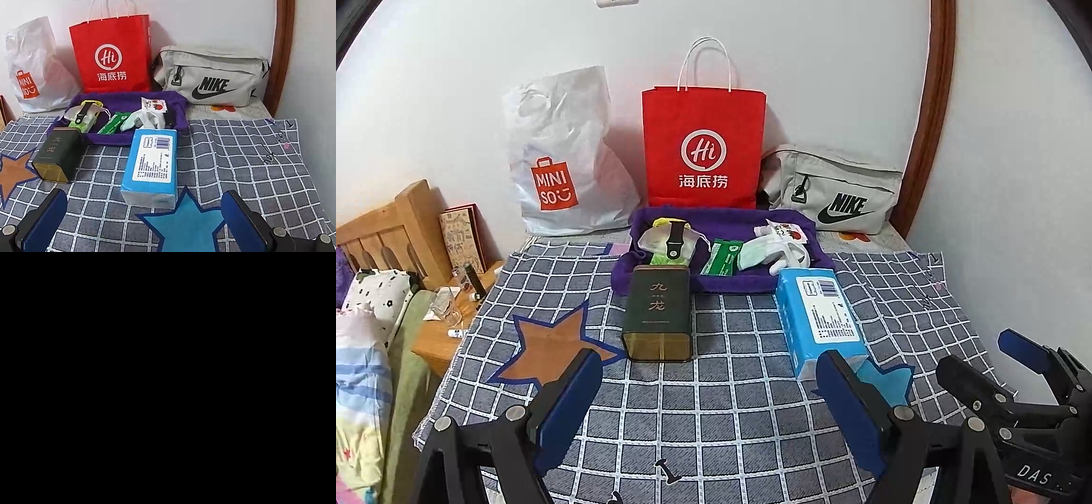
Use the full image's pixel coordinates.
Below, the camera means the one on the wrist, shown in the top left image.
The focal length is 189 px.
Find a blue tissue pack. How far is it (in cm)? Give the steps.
Position in the image: (152, 164)
Edge pixels: (125, 167), (176, 169)
Span in the image = √((176 − 125)² + (169 − 167)²) = 51 px
Actual span ≈ 9.0 cm
Depth = focal length × actual span ÷ span in the image = 189 × 9.0 ÷ 51 = 33.4 cm
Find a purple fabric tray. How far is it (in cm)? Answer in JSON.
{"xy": [110, 139], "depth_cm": 43.5}
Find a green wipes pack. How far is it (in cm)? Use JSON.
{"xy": [113, 122], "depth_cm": 51.2}
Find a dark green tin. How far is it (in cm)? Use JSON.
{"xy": [58, 154], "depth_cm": 35.5}
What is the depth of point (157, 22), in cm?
55.3
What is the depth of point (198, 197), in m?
0.329
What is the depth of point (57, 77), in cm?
53.8
